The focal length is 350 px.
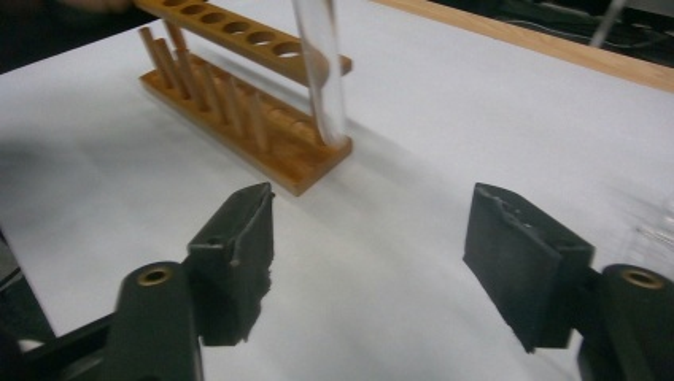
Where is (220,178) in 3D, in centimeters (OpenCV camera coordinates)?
(-9.5, -0.9, 28.3)

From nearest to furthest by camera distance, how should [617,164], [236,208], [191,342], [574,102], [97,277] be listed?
[191,342]
[236,208]
[97,277]
[617,164]
[574,102]

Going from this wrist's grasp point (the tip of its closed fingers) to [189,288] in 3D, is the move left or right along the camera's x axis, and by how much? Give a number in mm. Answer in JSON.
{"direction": "left", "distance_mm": 36}

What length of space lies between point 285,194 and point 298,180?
1.9 centimetres

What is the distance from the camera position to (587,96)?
1.111 ft

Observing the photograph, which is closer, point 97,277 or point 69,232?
point 97,277

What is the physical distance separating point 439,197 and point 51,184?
0.32 meters

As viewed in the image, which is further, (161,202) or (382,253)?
(161,202)

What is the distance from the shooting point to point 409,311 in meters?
0.20

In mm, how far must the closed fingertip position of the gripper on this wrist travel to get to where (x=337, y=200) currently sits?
151

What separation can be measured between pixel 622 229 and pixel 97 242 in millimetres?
369

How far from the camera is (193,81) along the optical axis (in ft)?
0.97

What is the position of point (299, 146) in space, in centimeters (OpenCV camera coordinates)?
(-3.0, -3.5, 28.3)

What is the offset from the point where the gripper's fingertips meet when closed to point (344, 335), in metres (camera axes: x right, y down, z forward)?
(-0.004, 0.077, 0.085)

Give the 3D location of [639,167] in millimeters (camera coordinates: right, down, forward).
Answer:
(242, -18, 274)

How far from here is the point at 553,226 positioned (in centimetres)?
7.3

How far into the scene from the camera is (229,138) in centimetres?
29.4

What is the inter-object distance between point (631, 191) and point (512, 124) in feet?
0.34

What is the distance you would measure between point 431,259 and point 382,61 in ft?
0.85

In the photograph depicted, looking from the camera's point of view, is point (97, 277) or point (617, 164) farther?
point (617, 164)

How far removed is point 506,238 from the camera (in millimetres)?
79

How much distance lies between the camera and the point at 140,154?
0.31m

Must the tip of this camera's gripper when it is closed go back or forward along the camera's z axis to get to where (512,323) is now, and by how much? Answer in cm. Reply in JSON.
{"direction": "back", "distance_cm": 3.4}

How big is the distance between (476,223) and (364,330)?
13.1 cm

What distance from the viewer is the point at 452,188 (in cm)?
26.7

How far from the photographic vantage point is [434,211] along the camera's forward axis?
0.829ft

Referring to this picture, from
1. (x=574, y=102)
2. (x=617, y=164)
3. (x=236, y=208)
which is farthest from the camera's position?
(x=574, y=102)
